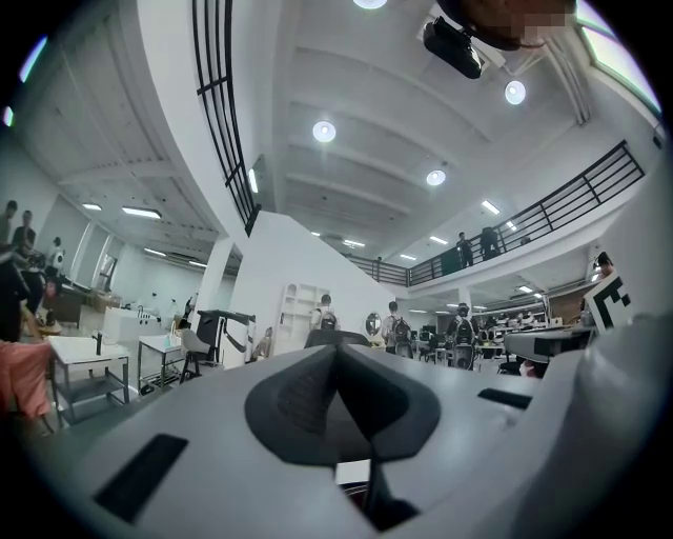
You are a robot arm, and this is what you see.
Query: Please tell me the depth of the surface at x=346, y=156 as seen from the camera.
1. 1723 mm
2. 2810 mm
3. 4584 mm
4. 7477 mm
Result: 3
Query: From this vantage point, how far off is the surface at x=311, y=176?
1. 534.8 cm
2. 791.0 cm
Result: 1
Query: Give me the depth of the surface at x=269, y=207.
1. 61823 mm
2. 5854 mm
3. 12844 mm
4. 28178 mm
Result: 2
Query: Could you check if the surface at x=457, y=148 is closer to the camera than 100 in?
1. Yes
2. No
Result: 2
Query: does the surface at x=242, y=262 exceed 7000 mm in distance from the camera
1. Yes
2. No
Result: 2
